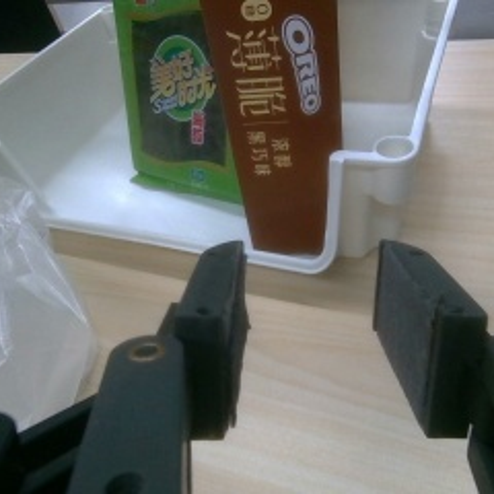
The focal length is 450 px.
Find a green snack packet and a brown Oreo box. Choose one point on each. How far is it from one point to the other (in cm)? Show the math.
Green snack packet: at (182, 153), depth ≈ 29.9 cm
Brown Oreo box: at (272, 36), depth ≈ 17.8 cm
Offset across the image ≈ 6.4 cm
Depth offset = 29.9 - 17.8 = 12.1 cm
Total distance = sqrt(offset across the image^2 + depth offset^2) = sqrt(6.4^2 + 12.1^2) = 13.7 cm
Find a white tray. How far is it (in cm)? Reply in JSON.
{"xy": [42, 126], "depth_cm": 34.4}
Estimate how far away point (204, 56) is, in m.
0.268
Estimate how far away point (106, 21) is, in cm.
38.7
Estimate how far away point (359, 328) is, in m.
0.227
